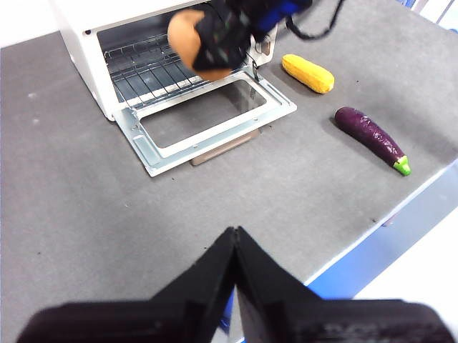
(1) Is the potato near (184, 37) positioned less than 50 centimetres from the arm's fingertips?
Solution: Yes
